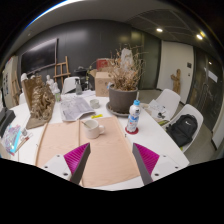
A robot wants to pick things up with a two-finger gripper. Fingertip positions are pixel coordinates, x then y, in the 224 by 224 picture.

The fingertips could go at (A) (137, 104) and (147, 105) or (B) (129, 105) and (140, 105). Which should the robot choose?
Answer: B

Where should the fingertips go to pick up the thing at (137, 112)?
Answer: [[130, 105], [141, 106]]

